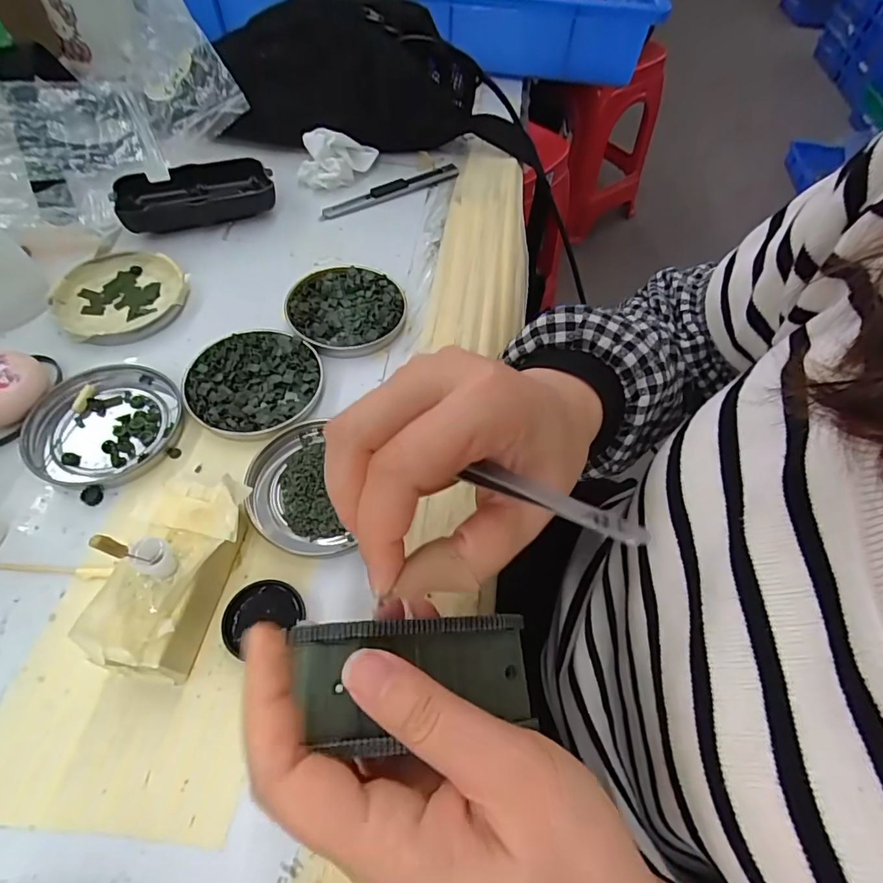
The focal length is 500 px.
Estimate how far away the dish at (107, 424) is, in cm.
28.2
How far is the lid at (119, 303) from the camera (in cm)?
33.4
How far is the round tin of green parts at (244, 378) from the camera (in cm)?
30.2
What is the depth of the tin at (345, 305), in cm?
34.1
